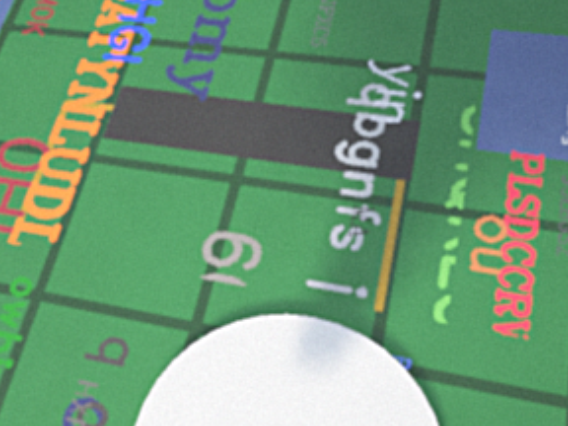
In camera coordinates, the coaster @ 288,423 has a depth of 178mm.
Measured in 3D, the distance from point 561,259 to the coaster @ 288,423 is 101mm.
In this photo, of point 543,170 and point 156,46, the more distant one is point 156,46.
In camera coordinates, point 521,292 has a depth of 202mm.
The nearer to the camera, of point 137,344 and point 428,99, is point 137,344.
